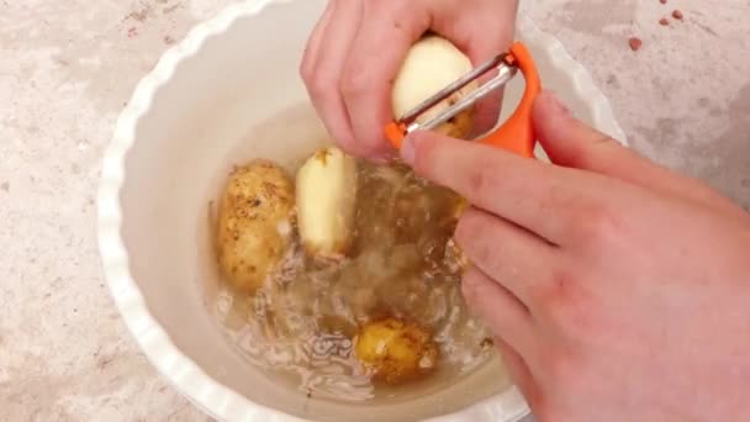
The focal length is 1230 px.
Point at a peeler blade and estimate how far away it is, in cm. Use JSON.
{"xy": [465, 100], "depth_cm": 55.6}
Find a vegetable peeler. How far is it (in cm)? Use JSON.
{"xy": [503, 133], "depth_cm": 55.4}
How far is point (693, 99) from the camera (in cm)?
82.4
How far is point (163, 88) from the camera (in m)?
0.691
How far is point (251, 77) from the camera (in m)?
0.765
